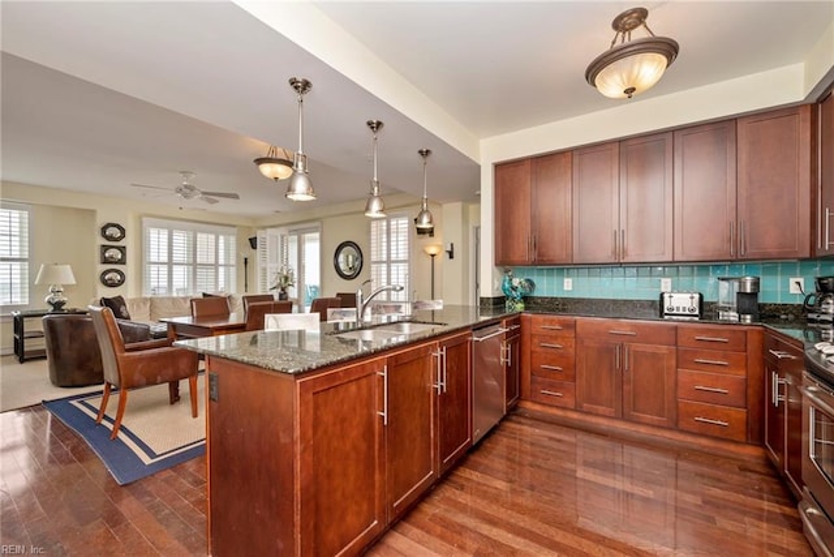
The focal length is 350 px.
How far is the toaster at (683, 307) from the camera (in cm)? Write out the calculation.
Edges: (659, 304), (702, 306)
Physical size ≈ 34.9 cm
Size in pixels = √((702 - 659)² + (306 - 304)²) = 43 px
Depth = focal length · physical size / size in pixels = 350 · 34.9 / 43 = 284.1 cm
